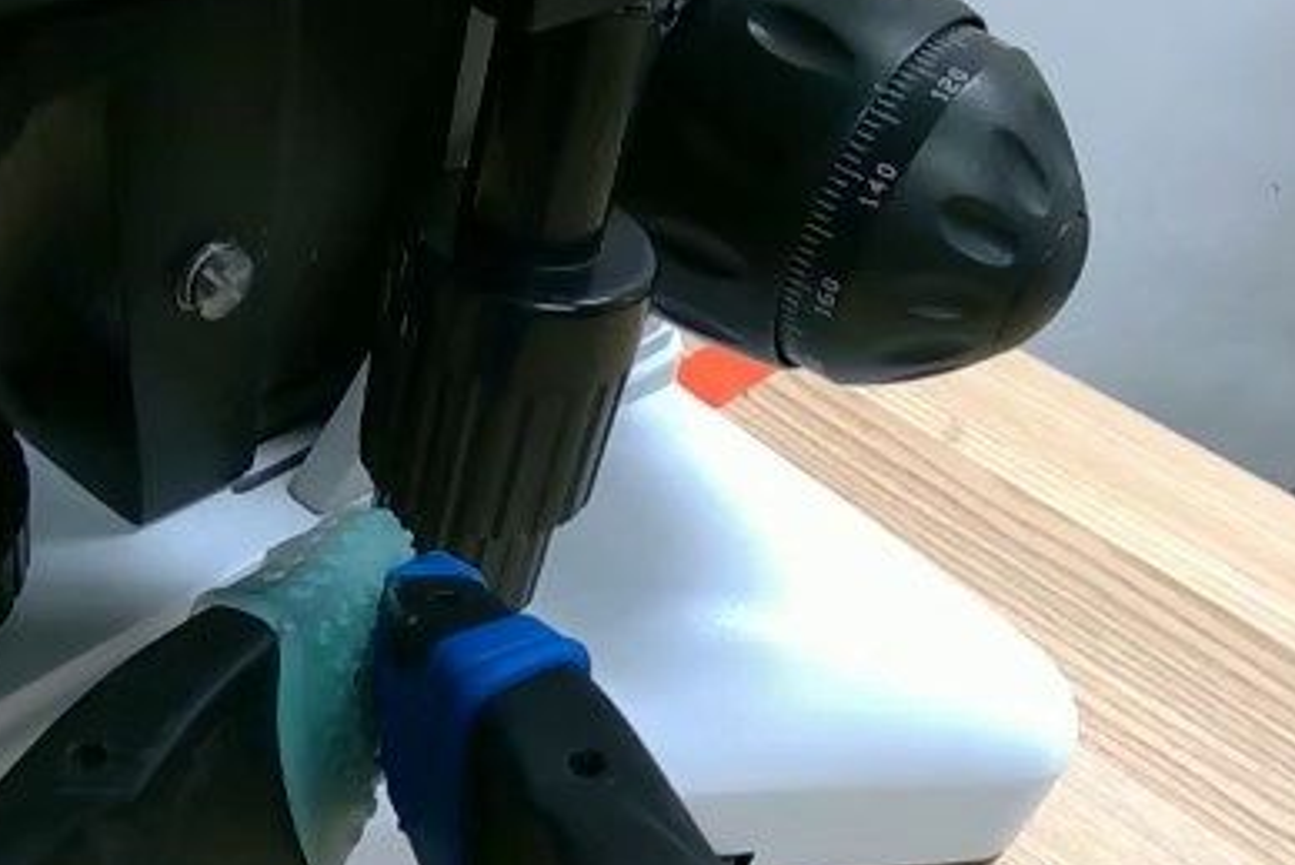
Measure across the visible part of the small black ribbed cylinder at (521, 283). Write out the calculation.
True size ~ 2.5 cm
Opposite edges: (404, 247), (646, 323)
Apparent size = sqrt((646 - 404)**2 + (323 - 247)**2) = 254 px
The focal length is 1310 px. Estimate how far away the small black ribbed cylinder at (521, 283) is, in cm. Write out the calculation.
Depth = focal length * true size / apparent size = 1310 * 2.5 / 254 = 12.9 cm
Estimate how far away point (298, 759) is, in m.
0.11
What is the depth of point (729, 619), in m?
0.21
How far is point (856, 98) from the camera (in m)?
0.15
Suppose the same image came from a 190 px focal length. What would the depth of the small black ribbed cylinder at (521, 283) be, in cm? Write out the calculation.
Depth = focal length * true size / apparent size = 190 * 2.5 / 254 = 1.9 cm
